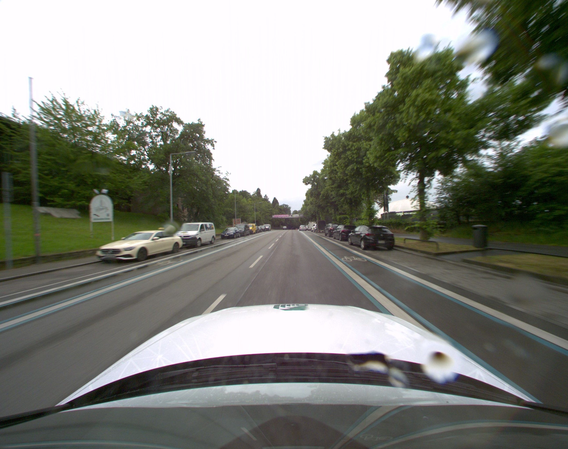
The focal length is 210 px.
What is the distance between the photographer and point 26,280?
6.87 m

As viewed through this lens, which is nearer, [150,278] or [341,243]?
[150,278]

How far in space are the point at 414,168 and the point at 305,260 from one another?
314 inches

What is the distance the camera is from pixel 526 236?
11009 millimetres

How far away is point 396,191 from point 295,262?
169 ft

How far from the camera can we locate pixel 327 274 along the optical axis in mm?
6433

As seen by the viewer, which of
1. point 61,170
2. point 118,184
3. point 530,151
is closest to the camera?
point 530,151

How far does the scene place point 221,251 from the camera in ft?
41.9

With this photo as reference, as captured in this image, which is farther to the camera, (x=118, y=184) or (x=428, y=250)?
(x=118, y=184)

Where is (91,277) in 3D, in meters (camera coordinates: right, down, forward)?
(-6.60, 1.80, 7.16)

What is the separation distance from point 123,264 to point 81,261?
2372mm

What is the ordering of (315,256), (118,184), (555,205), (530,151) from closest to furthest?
(315,256)
(555,205)
(530,151)
(118,184)

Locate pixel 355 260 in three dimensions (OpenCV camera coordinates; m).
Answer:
(2.74, 1.49, 8.62)

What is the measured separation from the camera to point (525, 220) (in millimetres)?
13167

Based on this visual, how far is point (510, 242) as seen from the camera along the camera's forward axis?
431 inches

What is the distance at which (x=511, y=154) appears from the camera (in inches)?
496

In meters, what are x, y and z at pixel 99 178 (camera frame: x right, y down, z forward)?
(-20.07, -4.71, 22.68)

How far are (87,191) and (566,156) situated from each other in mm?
37729

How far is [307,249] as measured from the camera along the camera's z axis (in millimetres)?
12832

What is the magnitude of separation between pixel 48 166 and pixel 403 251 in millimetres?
31489

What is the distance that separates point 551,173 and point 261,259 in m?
15.4

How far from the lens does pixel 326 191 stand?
110 feet
